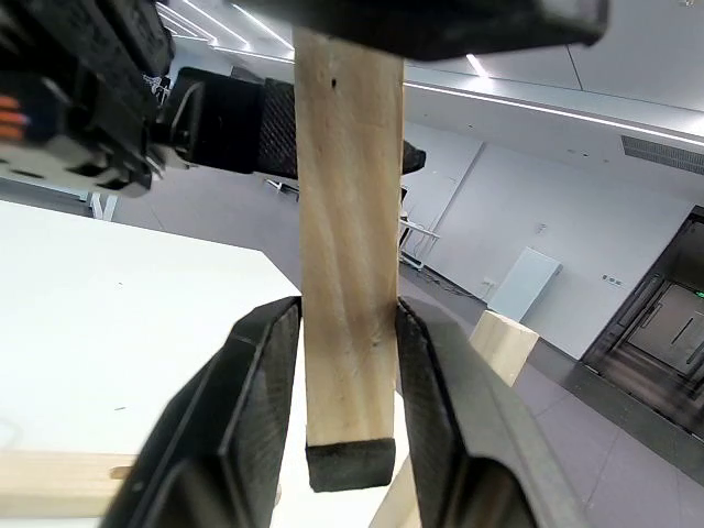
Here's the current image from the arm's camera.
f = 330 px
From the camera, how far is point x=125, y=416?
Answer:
Relative to the camera, point x=125, y=416 sits at a depth of 286 mm.
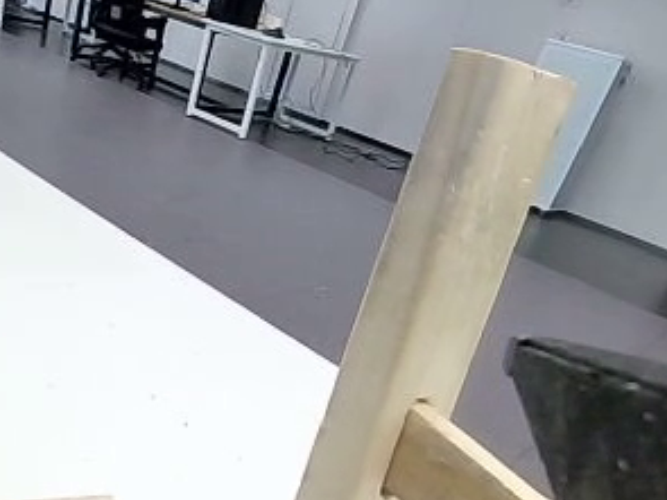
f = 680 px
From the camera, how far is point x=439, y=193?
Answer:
Relative to the camera, point x=439, y=193 sits at a depth of 182 mm.
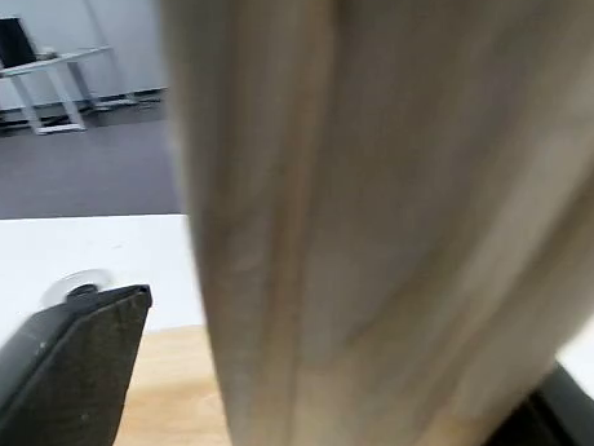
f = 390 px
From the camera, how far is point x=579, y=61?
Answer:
Relative to the camera, point x=579, y=61 sits at a depth of 52 mm.
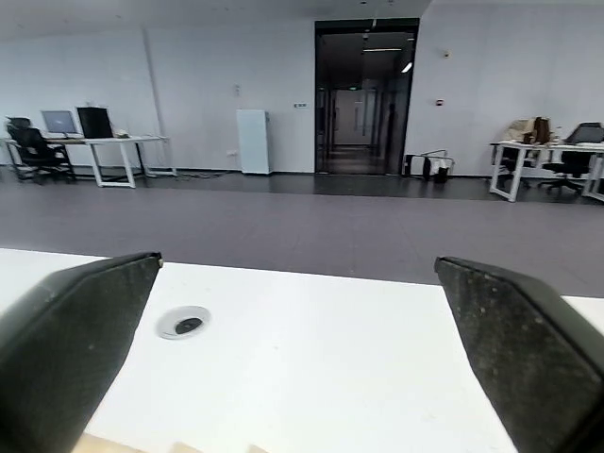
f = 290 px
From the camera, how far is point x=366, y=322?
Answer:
Relative to the camera, point x=366, y=322 sits at a depth of 310 mm.
